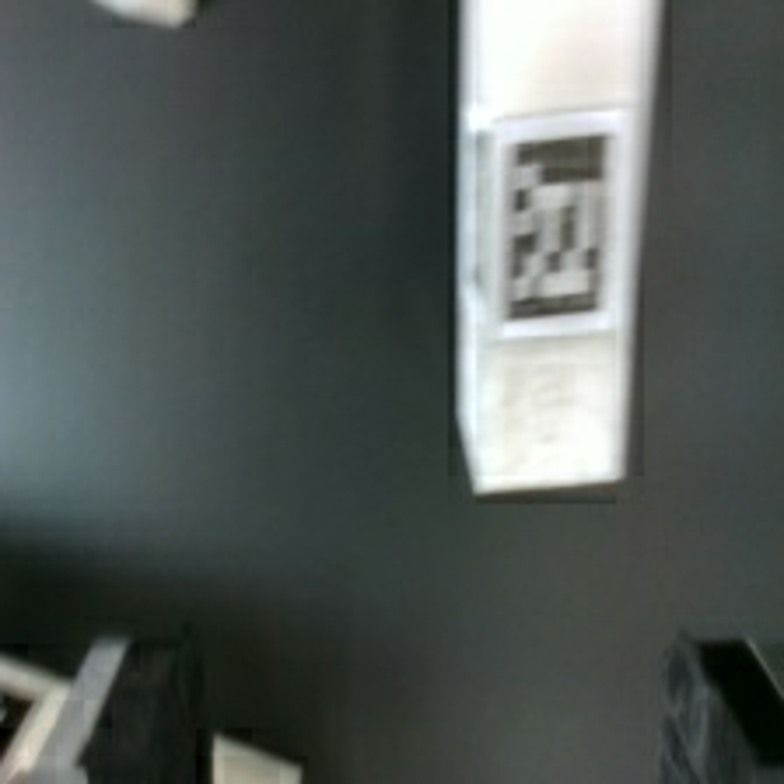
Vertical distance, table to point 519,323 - 2.9 centimetres
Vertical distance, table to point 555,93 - 2.9 centimetres
